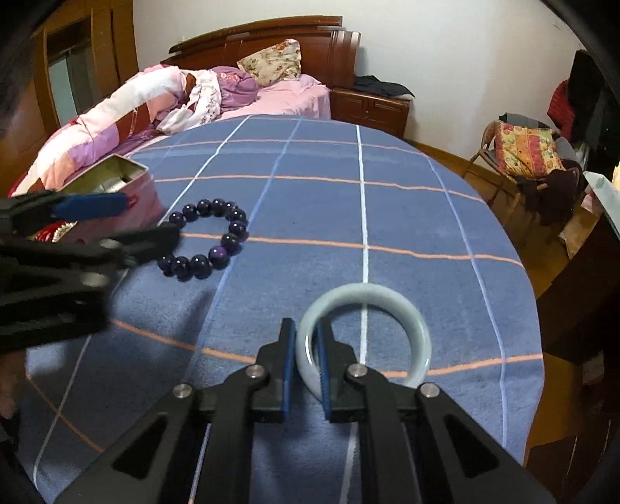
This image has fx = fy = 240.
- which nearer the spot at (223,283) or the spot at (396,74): spot at (223,283)
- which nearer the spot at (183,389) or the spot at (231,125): spot at (183,389)
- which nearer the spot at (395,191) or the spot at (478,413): spot at (478,413)
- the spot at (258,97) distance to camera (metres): 1.103
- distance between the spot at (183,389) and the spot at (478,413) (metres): 0.141
